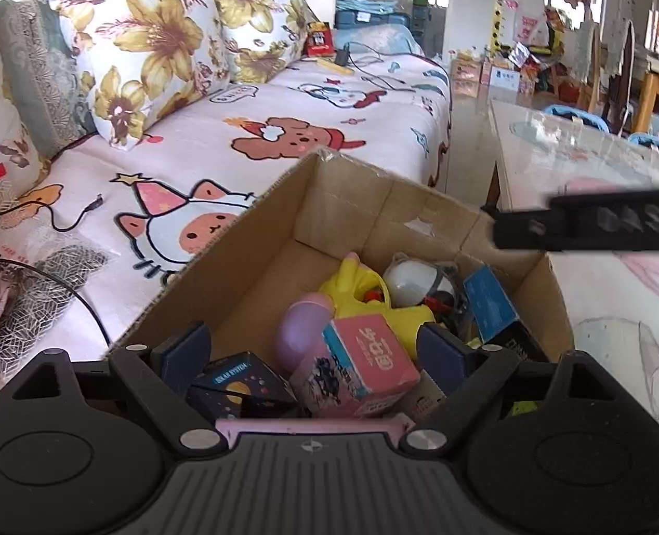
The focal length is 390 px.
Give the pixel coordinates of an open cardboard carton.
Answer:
[353,206]

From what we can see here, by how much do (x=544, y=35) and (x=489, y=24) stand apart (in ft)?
1.89

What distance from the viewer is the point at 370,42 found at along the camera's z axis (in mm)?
1444

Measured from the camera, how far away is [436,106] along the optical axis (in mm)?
1032

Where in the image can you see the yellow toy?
(369, 305)

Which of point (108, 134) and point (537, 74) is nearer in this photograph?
point (108, 134)

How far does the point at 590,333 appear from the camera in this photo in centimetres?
23.8

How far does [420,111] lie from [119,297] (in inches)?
33.39

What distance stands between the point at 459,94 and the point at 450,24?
0.87 m

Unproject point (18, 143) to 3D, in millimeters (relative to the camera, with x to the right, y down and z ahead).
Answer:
(-470, -176, 419)

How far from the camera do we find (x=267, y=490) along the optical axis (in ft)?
0.17

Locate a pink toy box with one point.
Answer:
(364, 372)

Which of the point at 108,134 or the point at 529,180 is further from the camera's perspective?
the point at 108,134

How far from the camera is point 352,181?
25.8 cm

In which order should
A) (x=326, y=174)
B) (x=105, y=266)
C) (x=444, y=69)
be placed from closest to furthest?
1. (x=326, y=174)
2. (x=105, y=266)
3. (x=444, y=69)

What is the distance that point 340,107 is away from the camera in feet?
3.03

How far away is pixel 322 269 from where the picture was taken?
28.7 centimetres

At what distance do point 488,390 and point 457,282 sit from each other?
195mm

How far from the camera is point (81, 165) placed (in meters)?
0.52

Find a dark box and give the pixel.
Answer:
(239, 383)

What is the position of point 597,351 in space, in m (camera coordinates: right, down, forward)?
(0.193, 0.065, 0.224)
